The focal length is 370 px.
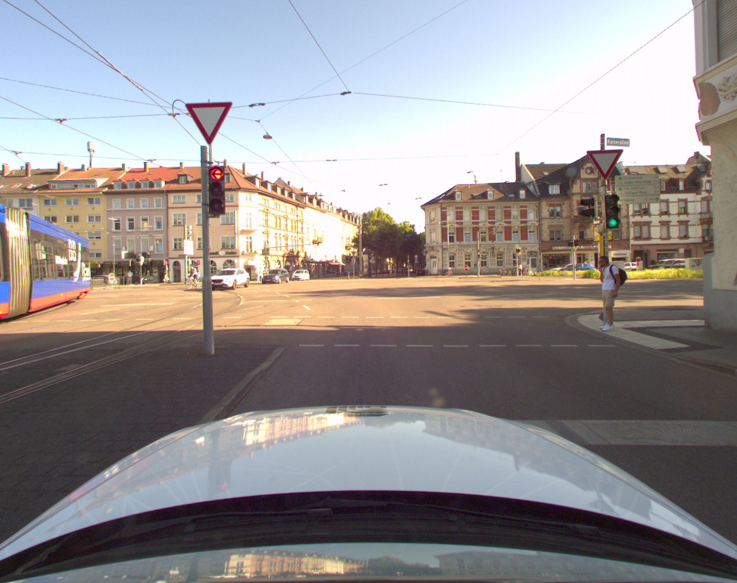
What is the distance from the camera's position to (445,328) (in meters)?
9.03

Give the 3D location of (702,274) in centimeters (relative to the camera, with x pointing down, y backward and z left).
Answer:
(-37, -807, -693)

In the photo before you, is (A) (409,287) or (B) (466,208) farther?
(B) (466,208)

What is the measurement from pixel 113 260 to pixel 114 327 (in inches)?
2286

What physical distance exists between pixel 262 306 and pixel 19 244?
24.1ft

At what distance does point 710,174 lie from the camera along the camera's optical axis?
765 cm

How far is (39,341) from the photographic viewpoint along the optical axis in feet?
24.4

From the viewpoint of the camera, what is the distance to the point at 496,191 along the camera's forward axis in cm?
5974

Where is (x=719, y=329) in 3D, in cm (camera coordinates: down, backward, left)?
(72, -781, -696)

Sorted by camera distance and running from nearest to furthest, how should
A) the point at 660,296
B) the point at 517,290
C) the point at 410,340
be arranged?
the point at 410,340 → the point at 660,296 → the point at 517,290

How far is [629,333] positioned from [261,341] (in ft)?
25.4

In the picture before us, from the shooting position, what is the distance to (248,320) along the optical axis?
1023 cm

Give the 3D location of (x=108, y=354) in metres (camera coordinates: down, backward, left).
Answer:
(1.06, -6.29, 4.52)

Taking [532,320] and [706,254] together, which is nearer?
[706,254]

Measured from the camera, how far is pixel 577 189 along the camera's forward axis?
57.3 metres

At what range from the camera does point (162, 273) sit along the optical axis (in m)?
57.3

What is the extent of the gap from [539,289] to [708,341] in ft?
46.0

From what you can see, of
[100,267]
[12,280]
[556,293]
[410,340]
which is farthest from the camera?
[100,267]

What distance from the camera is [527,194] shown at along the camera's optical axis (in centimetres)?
5793

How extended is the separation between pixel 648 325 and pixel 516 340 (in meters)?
3.60

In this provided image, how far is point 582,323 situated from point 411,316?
435cm

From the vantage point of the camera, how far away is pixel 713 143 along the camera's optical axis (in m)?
7.64

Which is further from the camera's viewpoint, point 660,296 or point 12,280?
point 660,296
